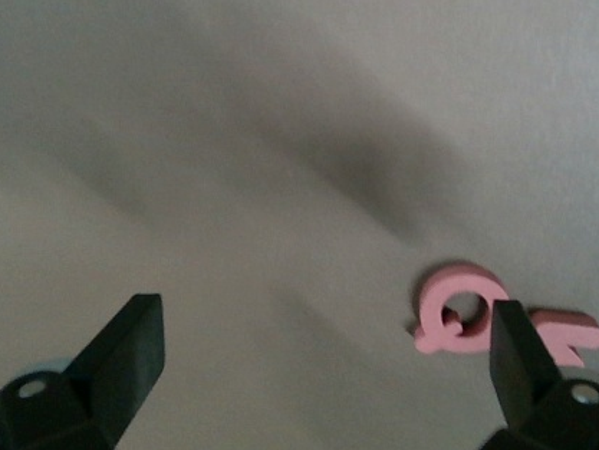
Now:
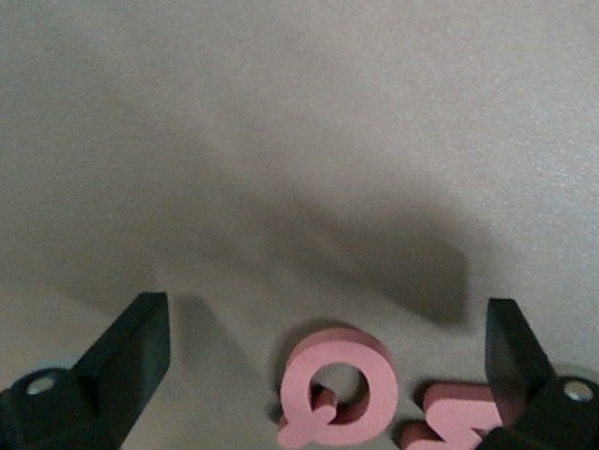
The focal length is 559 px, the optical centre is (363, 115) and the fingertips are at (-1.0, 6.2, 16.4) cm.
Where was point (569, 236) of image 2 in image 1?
out of view
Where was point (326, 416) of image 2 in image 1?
[455, 330]
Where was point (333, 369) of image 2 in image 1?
[460, 295]
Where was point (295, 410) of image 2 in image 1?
[430, 325]
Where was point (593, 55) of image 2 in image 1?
out of view
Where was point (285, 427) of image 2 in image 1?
[423, 337]
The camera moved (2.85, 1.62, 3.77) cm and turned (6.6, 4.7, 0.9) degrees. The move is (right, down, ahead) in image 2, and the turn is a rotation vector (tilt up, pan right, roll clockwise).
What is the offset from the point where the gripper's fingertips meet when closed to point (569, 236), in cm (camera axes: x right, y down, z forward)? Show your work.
Same point in image 1: out of view, so can't triangulate
Estimated depth ≈ 15.5 cm
Right of the camera = (x - centre x) * depth / focal length = (569 - 363) * 15.5 / 559 = 5.7 cm
Down from the camera = (y - centre y) * depth / focal length = (236 - 115) * 15.5 / 559 = 3.4 cm
From the fingertips = (right, down, depth) - fingertips = (5.7, 3.4, 15.5) - (-1.0, 6.2, 16.4) = (6.7, -2.8, -0.9) cm
Between the fingers? no
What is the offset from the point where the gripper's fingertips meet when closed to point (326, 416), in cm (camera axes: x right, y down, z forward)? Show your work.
Same point in image 1: (455, 330)
Lens distortion: small
Without the rotation = (455, 330) rotated by (-6.6, -4.7, -0.9) degrees = (416, 404)
Disparity in x = 416 - 326 = 90 px
Pixels from centre = 416 - 363 = 53 px
Depth = (focal length * move right - pixels from centre * move ahead) / disparity = (559 * 2.85 - 53 * 3.77) / 90 = (1593.15 - 199.81) / 90 = 1393.34 / 90 = 15.5 cm
Right of the camera = (x - centre x) * depth / focal length = (326 - 363) * 15.5 / 559 = -1.0 cm
Down from the camera = (y - centre y) * depth / focal length = (416 - 115) * 15.5 / 559 = 8.3 cm
From the fingertips = (right, down, depth) - fingertips = (-1.0, 8.3, 15.5) - (-1.0, 6.2, 16.4) = (0.0, 2.1, -0.9) cm
Between the fingers? no
